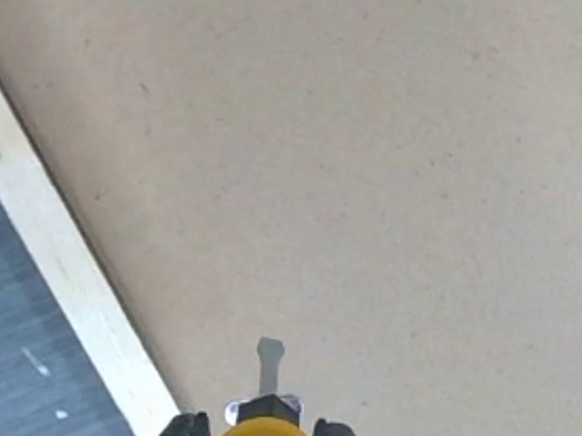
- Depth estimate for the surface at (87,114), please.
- 26.3 cm
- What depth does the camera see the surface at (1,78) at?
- 26.0 cm
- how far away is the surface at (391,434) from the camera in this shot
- 27.9 cm
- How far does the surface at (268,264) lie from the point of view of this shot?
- 27.1 cm
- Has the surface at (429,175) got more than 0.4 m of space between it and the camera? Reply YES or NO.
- NO
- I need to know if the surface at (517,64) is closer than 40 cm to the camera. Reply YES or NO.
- YES
